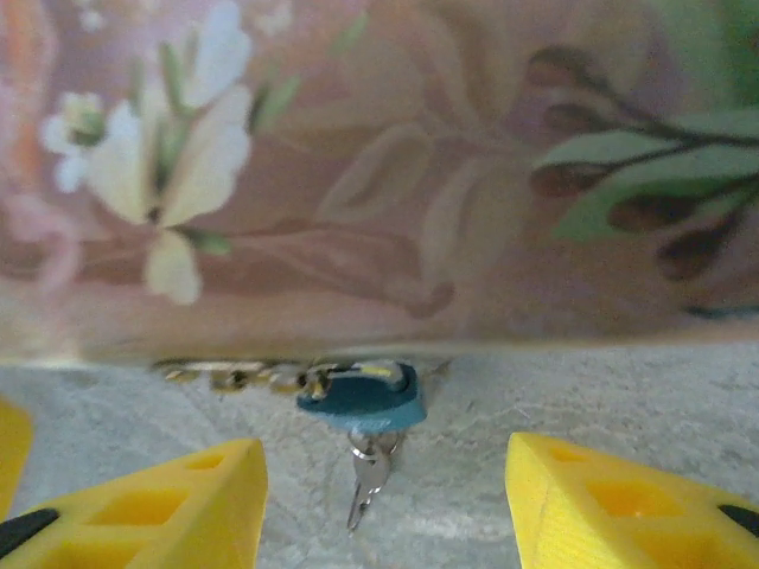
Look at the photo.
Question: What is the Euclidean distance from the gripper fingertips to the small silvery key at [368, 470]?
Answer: roughly 0.044 meters

